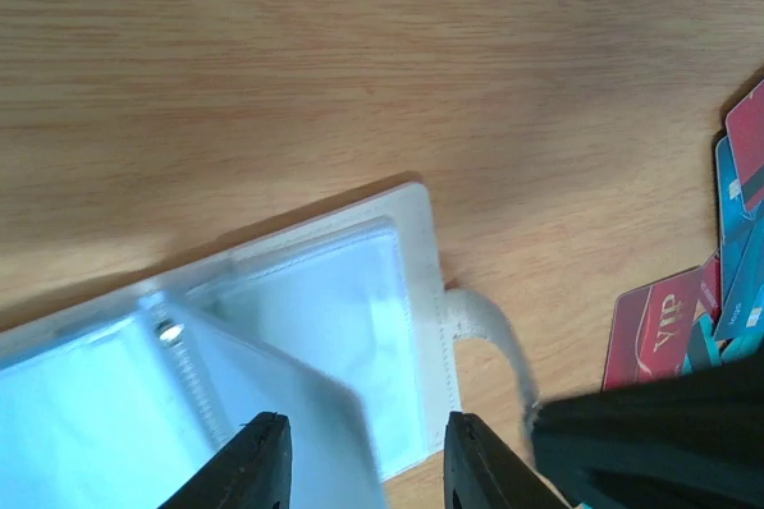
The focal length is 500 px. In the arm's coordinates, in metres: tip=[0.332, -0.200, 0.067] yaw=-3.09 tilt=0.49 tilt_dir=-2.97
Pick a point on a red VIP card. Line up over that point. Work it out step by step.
Red VIP card: at (754, 118)
Spot straight below the gripper: (362, 432)
Error right in the image ≈ 0.198 m
Error up in the image ≈ 0.045 m
Image right, in the arm's axes = (cos(yaw), sin(yaw)) = (cos(-3.09), sin(-3.09)) = (-0.999, -0.052)
Image up, in the arm's axes = (-sin(yaw), cos(yaw)) = (0.052, -0.999)
Move = error right × image right + error up × image up = 0.198 × (-0.999, -0.052) + 0.045 × (0.052, -0.999) = (-0.195, -0.055) m
Target = tip + move = (0.332, -0.200) + (-0.195, -0.055) = (0.137, -0.255) m
Distance to move = √((-0.195)² + (-0.055)²) = 0.203 m
Lined up to begin with (within 0.02 m)? 0.203 ≥ 0.02, so no
